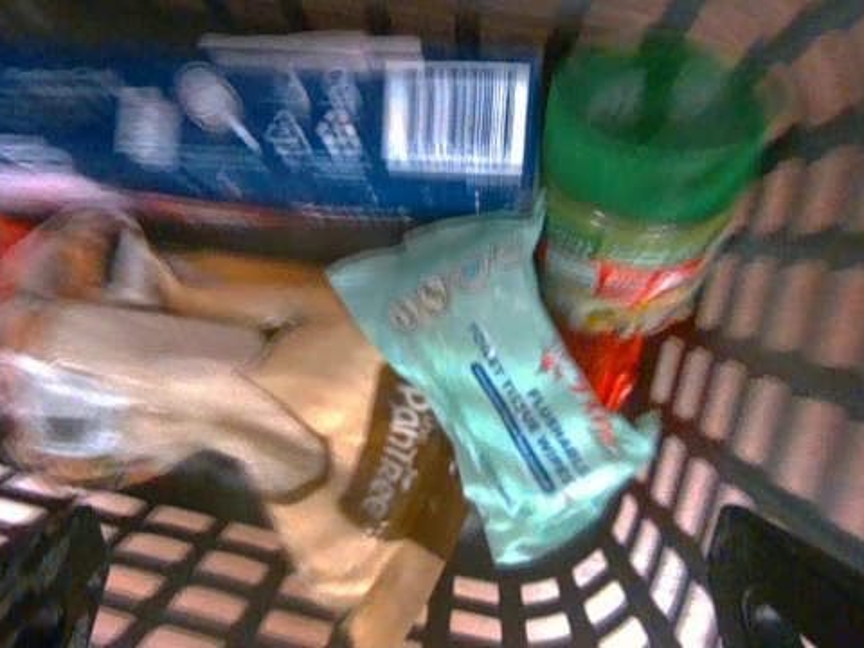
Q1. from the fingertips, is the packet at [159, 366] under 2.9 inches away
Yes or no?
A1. no

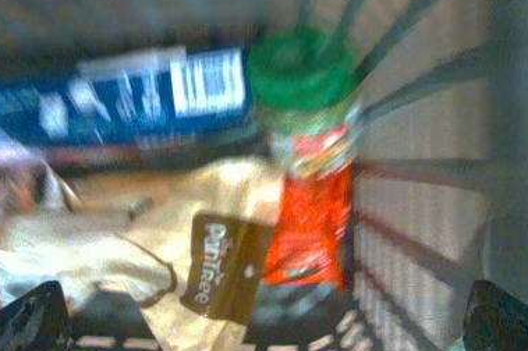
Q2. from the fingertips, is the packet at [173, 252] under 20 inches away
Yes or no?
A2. yes

